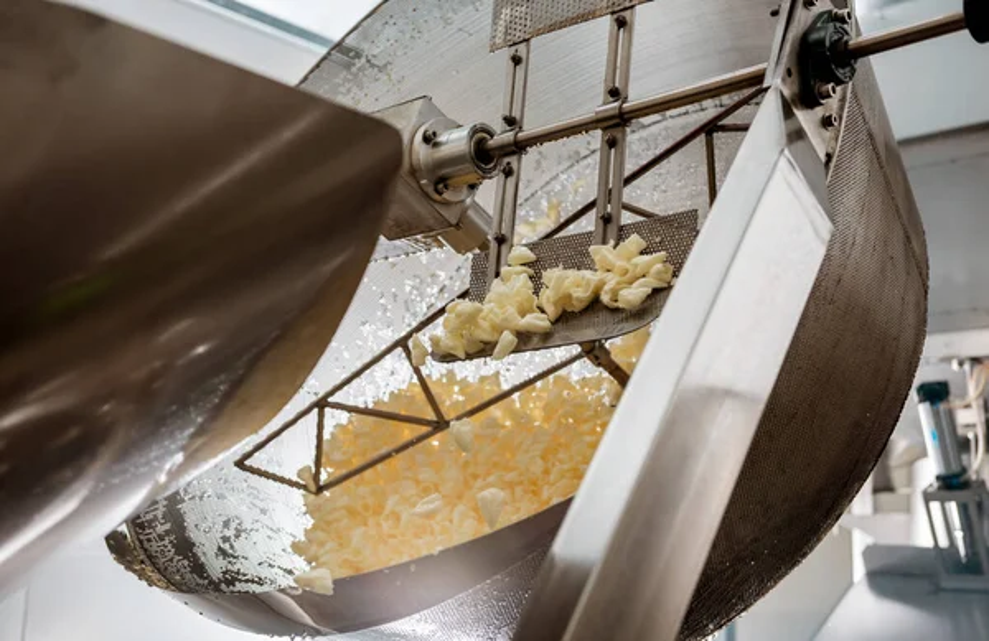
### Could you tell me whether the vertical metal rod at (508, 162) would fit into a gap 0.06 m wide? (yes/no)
yes

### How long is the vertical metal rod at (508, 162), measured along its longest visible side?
0.36 m end to end.

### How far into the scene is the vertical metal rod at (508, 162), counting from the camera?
The camera is 2.13 m from the vertical metal rod at (508, 162).

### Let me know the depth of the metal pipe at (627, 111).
About 1.93 m from the camera.

